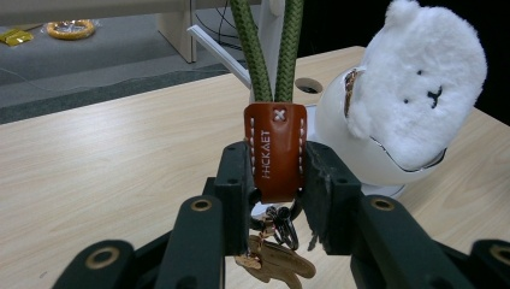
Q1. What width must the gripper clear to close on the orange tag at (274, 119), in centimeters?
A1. approximately 1.9 cm

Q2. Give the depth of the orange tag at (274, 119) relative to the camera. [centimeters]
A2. approximately 8.8 cm

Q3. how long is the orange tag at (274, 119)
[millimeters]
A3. approximately 34 mm

